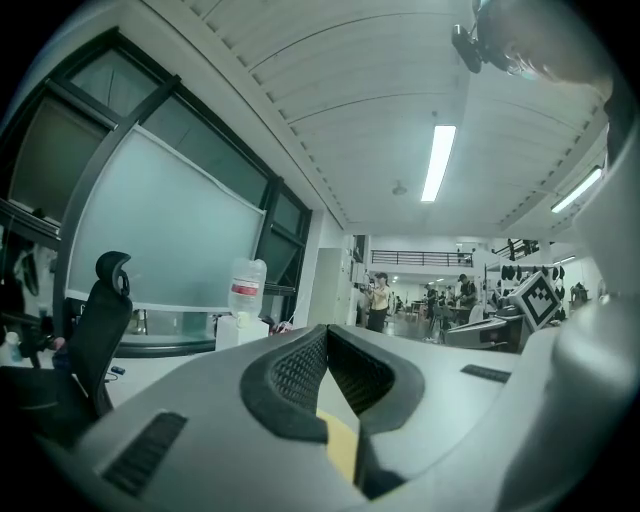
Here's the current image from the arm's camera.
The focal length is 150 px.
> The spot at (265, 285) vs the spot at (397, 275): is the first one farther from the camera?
no
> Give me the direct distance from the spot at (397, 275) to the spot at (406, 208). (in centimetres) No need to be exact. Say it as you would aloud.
two hundred forty-eight centimetres
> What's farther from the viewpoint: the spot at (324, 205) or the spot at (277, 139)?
the spot at (324, 205)
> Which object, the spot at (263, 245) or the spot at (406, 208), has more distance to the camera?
the spot at (406, 208)
